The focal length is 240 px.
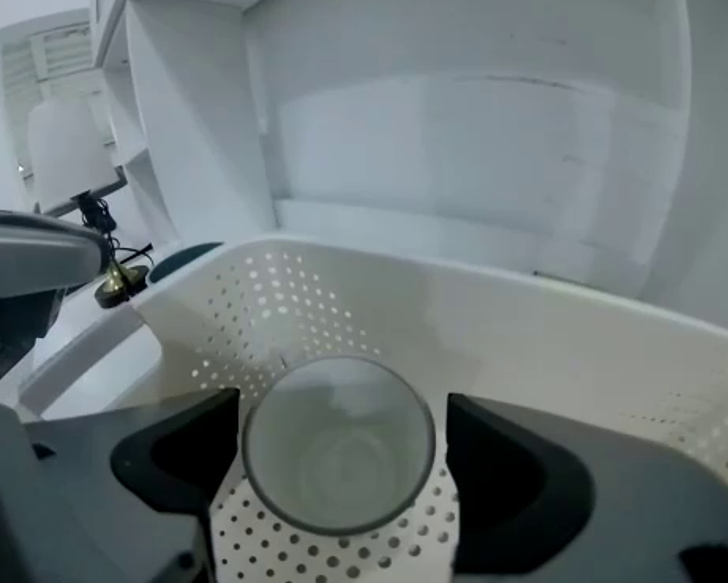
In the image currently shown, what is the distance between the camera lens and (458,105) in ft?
0.862

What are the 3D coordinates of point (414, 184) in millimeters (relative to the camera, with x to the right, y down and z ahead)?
(82, -169, 356)

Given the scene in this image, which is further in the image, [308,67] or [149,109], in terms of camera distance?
[308,67]

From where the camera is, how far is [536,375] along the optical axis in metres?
0.112

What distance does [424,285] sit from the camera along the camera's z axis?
0.116 meters

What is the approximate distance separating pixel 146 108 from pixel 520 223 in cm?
58.8

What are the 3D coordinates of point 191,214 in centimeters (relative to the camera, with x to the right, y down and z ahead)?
(-30.4, -13.6, 34.8)

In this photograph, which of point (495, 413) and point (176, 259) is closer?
point (495, 413)

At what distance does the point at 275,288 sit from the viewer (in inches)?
6.16

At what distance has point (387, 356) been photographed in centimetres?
15.2

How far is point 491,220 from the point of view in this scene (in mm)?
326

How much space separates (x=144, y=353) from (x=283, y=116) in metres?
0.495

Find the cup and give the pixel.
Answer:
[338,465]

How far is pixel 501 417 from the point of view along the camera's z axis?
0.226ft

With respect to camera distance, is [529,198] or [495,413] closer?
[495,413]

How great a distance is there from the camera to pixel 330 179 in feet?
1.398

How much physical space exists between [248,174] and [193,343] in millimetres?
430

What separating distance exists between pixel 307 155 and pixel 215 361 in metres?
0.429
